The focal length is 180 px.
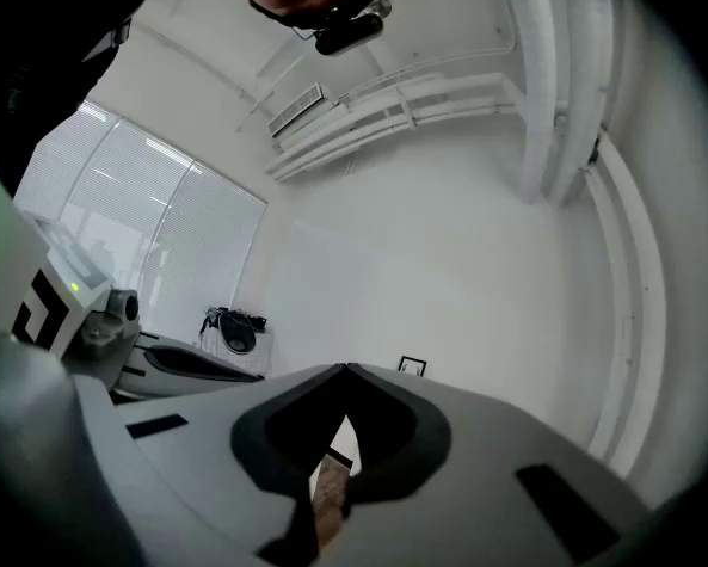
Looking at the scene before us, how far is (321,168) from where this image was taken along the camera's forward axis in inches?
88.07

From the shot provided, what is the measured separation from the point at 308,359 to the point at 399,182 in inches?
67.90

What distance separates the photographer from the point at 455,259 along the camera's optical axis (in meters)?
1.032

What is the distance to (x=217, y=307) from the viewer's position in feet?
5.853

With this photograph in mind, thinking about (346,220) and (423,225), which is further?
(346,220)

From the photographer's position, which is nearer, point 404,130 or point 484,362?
point 484,362

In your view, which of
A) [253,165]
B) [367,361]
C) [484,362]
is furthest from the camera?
[253,165]

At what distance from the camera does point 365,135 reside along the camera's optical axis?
1.360 m

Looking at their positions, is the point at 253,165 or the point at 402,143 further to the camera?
the point at 253,165

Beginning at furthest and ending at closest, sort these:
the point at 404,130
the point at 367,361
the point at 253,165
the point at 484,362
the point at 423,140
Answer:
the point at 253,165 > the point at 404,130 > the point at 423,140 > the point at 367,361 > the point at 484,362

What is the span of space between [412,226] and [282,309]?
149.5 cm

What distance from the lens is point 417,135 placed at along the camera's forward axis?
145.4 cm

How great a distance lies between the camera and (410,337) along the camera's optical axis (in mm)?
1064

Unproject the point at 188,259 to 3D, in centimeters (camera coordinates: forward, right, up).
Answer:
(148.7, -175.1, 24.3)

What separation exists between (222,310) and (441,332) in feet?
5.728

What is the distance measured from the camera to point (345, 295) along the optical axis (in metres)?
1.417

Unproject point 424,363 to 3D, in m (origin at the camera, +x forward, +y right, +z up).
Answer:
(0.965, 0.408, -0.464)

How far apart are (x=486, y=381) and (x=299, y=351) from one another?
141.4 cm

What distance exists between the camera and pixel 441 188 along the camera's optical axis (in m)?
1.197

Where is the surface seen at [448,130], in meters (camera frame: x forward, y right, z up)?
(1.264, 0.891, 1.418)

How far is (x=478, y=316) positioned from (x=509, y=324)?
173mm

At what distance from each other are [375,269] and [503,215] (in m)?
0.944

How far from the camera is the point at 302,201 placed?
2.238 meters
